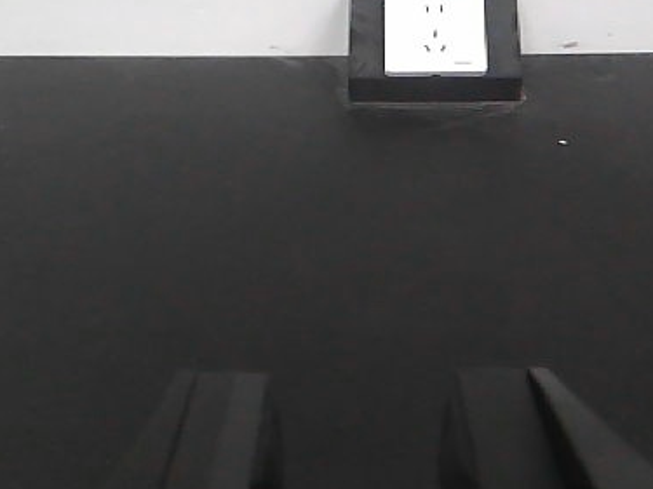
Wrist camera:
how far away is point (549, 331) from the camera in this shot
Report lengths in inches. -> 20.3 inches
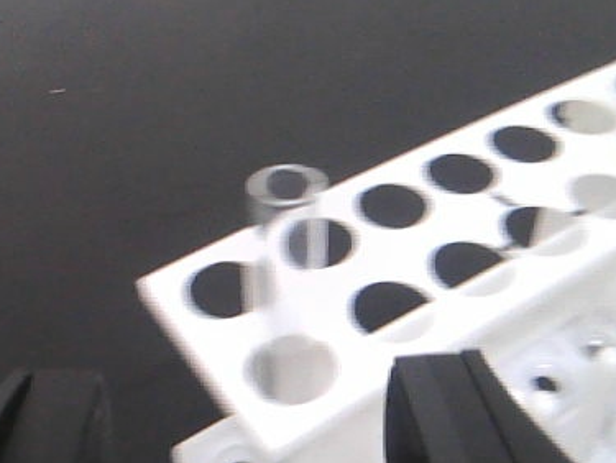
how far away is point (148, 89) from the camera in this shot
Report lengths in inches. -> 19.4 inches
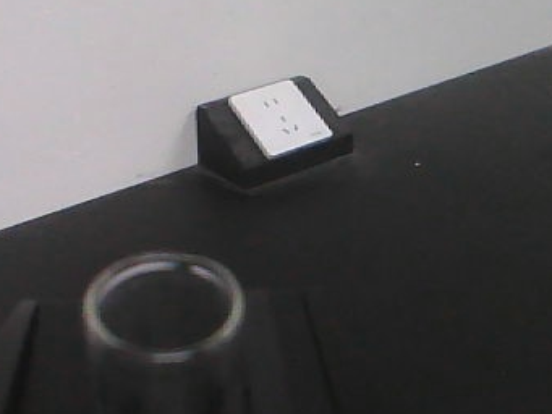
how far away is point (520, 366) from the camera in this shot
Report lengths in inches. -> 22.9 inches
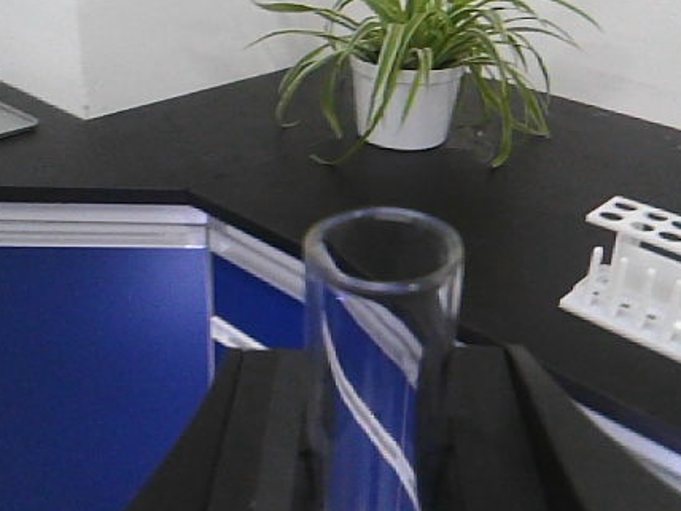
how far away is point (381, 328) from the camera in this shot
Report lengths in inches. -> 3.9 inches
